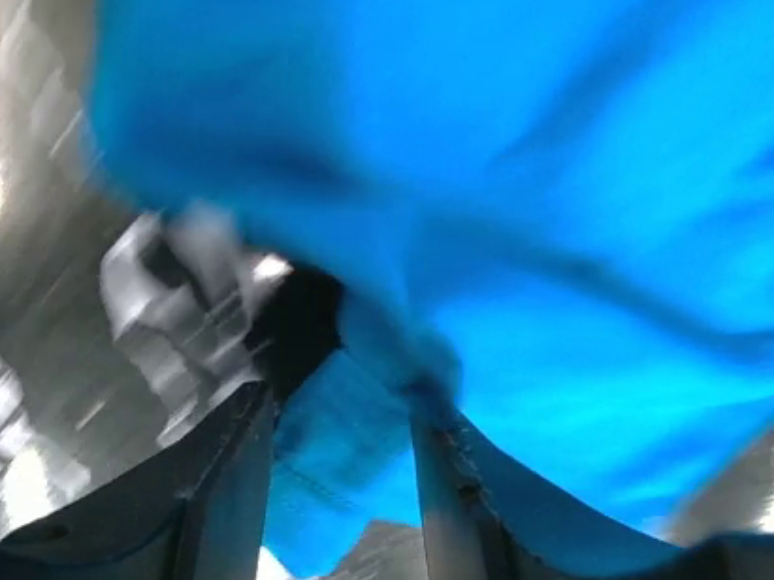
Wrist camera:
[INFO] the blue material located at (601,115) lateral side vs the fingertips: right
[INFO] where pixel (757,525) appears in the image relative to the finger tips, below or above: below
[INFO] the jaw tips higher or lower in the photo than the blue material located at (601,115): lower
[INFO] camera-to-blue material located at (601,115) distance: 0.147 m
